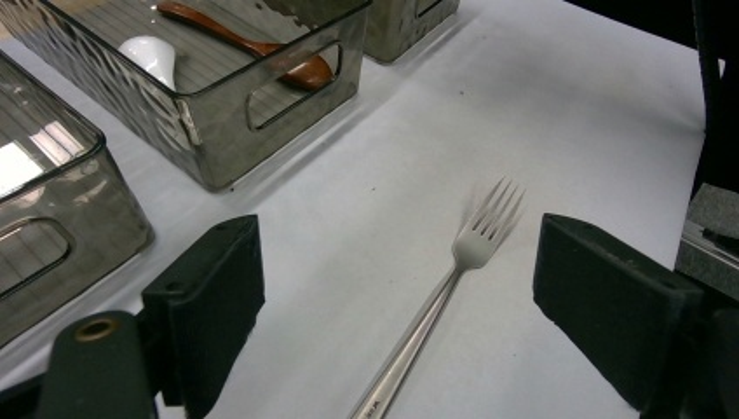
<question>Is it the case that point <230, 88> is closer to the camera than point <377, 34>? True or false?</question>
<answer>True.</answer>
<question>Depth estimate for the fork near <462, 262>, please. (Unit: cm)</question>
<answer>23.4</answer>
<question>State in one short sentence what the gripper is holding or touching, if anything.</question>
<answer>The gripper isn't holding anything; its jaws are open.</answer>
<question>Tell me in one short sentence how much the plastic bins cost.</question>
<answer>The photo can't show what the bins cost, so I can't tell.</answer>
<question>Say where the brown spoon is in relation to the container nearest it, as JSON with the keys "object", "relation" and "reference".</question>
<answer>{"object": "brown spoon", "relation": "in", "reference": "clear grey plastic bin"}</answer>
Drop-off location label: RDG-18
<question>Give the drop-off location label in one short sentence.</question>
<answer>The drop-off location label is RDG-18.</answer>
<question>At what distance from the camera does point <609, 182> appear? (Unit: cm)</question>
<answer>29.2</answer>
